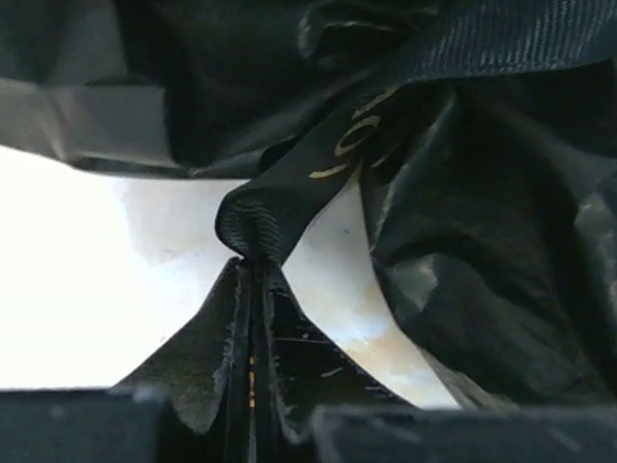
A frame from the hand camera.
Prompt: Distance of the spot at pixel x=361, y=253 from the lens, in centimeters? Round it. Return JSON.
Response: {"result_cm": 16}

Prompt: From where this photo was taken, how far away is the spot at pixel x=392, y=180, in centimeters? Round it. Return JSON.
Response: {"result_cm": 11}

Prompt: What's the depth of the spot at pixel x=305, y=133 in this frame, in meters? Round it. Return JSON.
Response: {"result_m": 0.11}

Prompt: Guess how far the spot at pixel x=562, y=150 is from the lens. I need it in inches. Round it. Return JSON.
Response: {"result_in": 4}

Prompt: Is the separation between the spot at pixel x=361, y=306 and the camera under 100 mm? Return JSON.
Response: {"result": false}

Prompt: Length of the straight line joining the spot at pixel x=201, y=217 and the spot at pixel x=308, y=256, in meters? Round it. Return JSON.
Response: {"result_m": 0.03}

